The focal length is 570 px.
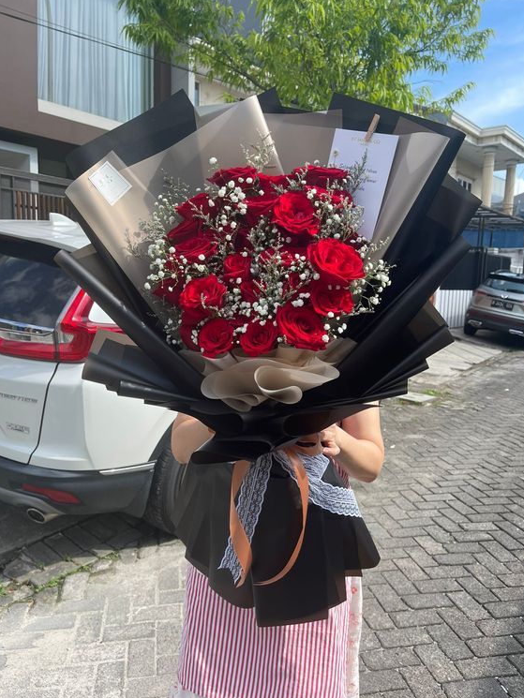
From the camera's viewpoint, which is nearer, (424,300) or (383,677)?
(424,300)

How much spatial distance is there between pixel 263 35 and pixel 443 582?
5884 mm

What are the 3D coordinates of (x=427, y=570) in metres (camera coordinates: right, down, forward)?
(0.99, 1.33, 3.41)

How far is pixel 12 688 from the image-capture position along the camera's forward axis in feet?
7.79

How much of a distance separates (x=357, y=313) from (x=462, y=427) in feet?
19.9

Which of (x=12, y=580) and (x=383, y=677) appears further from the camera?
(x=12, y=580)

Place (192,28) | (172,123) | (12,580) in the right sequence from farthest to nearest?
(192,28) → (12,580) → (172,123)

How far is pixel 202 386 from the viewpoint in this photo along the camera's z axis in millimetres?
1195

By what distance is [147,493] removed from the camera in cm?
315

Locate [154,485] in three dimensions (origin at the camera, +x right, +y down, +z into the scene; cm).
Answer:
(-62, 78, 326)

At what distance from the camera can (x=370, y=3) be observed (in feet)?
18.6

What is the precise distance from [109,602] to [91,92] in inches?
411

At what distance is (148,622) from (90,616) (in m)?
0.30

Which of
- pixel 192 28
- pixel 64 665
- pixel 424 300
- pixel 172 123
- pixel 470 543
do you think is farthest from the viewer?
pixel 192 28

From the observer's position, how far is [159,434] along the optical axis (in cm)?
320

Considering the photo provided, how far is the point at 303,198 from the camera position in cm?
121

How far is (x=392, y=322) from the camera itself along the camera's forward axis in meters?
1.18

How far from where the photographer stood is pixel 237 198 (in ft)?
3.97

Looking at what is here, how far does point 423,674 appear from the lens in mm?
2540

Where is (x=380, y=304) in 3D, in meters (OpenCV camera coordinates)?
(0.26, -0.10, 1.27)

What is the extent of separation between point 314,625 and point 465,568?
2.31 meters

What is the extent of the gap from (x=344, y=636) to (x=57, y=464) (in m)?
1.81

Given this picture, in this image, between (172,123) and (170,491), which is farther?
(170,491)
